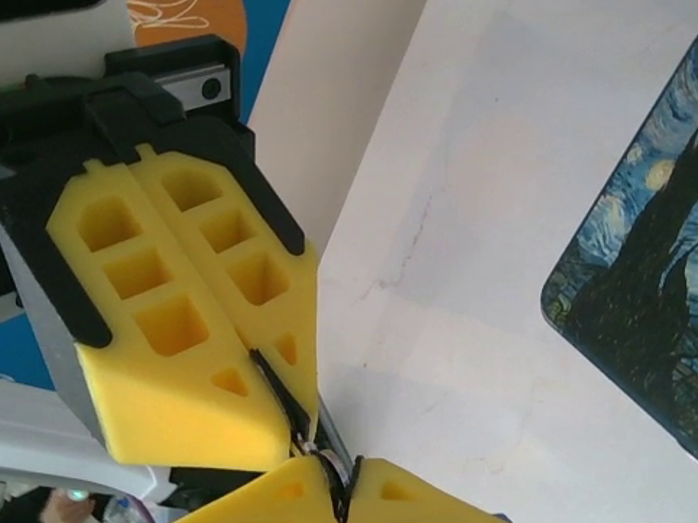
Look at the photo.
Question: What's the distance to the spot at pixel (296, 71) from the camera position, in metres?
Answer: 0.700 m.

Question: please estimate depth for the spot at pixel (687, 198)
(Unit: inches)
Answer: It's about 7.6 in away.

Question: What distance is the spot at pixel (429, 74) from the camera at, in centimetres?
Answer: Roughly 58.0 cm from the viewpoint.

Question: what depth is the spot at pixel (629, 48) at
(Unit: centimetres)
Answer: Roughly 34.4 cm.

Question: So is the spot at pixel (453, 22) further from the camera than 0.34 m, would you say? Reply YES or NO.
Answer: YES

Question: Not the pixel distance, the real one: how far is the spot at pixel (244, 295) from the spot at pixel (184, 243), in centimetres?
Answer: Close to 1.6 cm.

